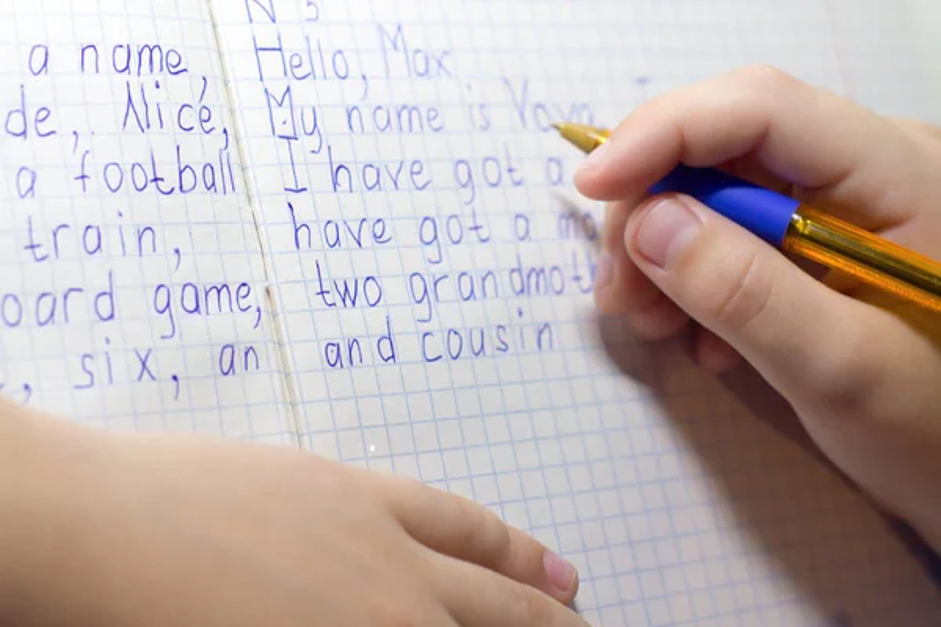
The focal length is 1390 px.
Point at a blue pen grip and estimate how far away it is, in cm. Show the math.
Location: (734, 199)
Edge pixels: (668, 174), (789, 221)
Apparent size = √((789 - 668)² + (221 - 174)²) = 130 px
Real size ≈ 2.4 cm
Distance from the camera = focal length · real size / apparent size = 1390 · 2.4 / 130 = 25.7 cm
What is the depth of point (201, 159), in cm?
25.4
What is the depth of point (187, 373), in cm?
24.4
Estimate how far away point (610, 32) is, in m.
0.300
